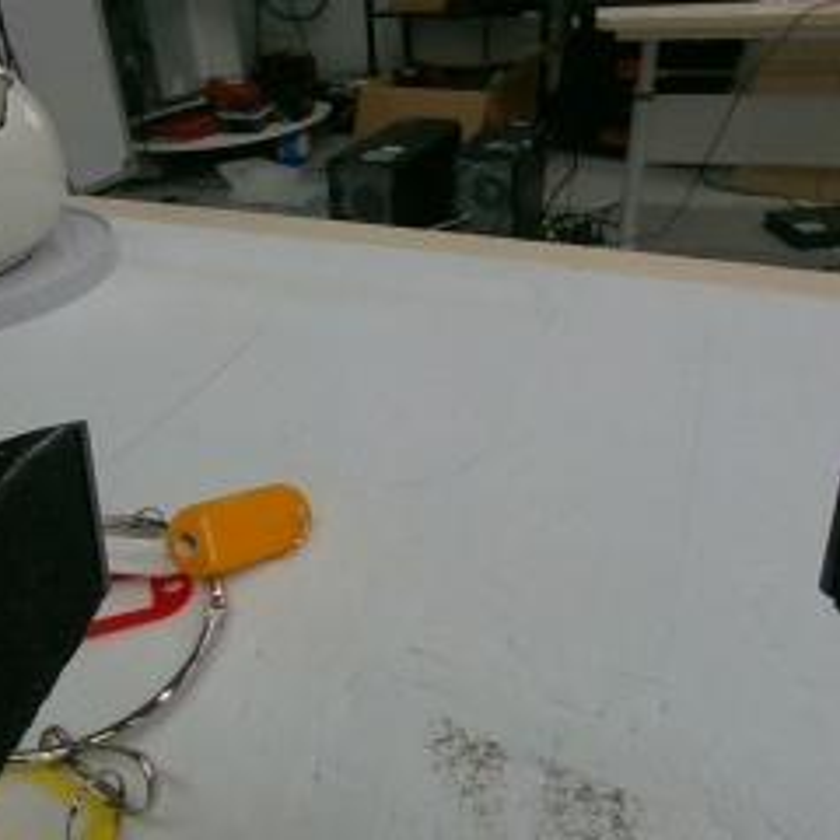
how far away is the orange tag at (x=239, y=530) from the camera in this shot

Approx. 231 millimeters.

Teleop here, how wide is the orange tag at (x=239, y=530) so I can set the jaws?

Approx. 20 millimeters.

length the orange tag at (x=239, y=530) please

Approx. 45 millimeters.

